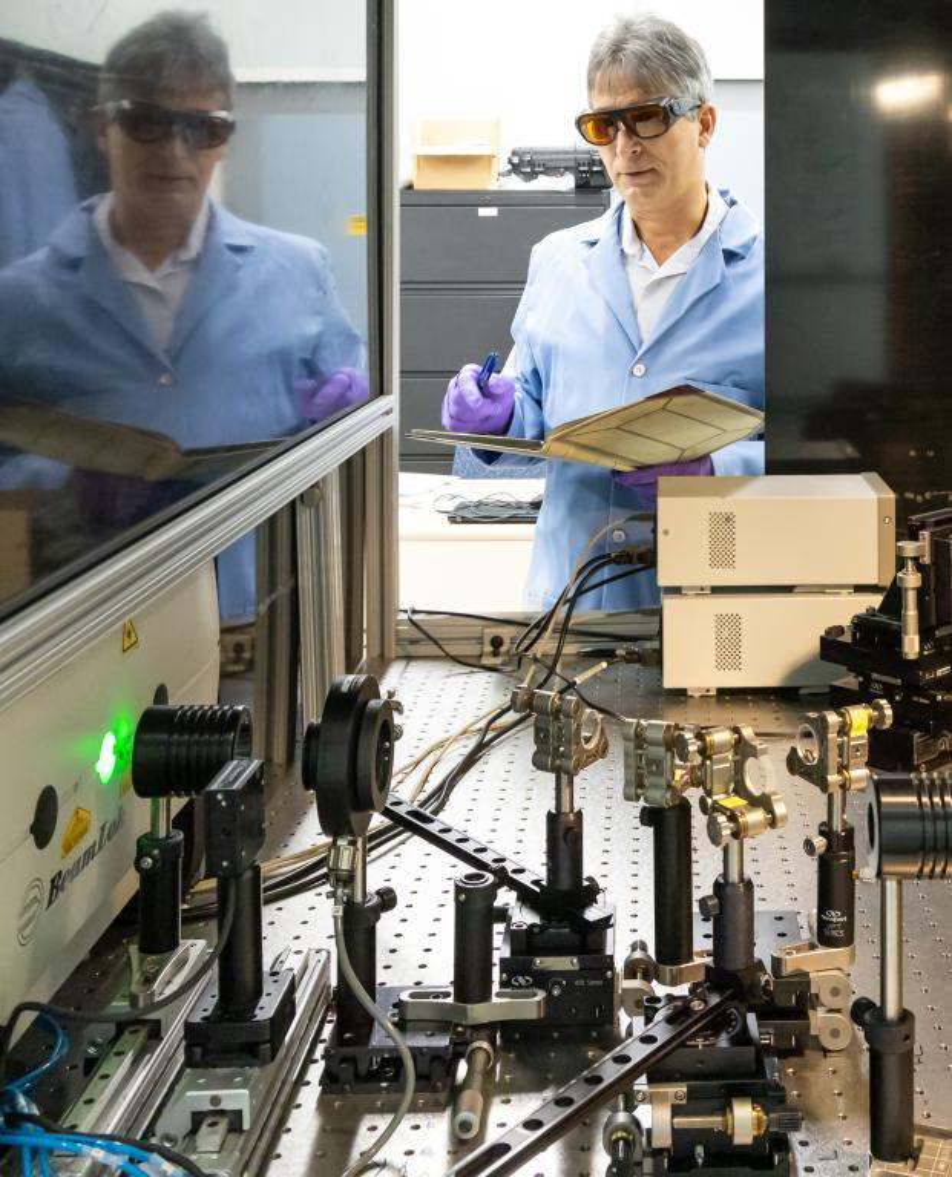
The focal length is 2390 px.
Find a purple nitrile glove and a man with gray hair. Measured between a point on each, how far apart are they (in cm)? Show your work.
Purple nitrile glove: pixel (656, 472), depth ≈ 283.3 cm
Man with gray hair: pixel (627, 308), depth ≈ 308.3 cm
Offset in the image plane ≈ 22.5 cm
Depth offset = 308.3 - 283.3 = 25.0 cm
Straight-line distance = √(offset in the image plane² + depth offset²) = √(22.5² + 25.0²) = 33.6 cm
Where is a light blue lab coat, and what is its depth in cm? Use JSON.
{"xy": [627, 370], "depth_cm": 306.4}
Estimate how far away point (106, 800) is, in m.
1.899
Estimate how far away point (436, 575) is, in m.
3.408
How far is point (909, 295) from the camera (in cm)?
282.3
